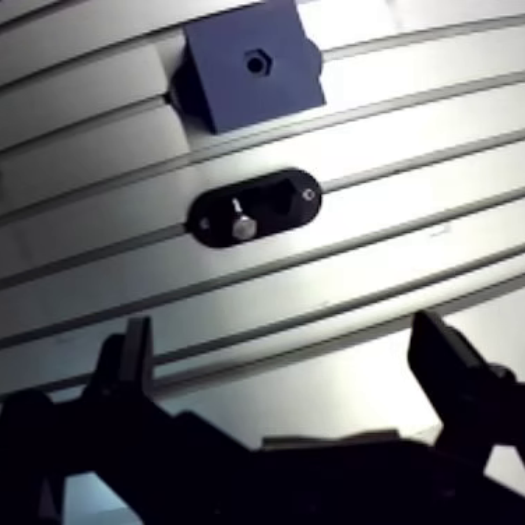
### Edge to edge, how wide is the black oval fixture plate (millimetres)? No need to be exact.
Roughly 45 mm.

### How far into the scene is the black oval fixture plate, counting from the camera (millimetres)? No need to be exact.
It's 396 mm away.

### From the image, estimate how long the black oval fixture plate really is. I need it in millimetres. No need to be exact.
About 108 mm, I think.

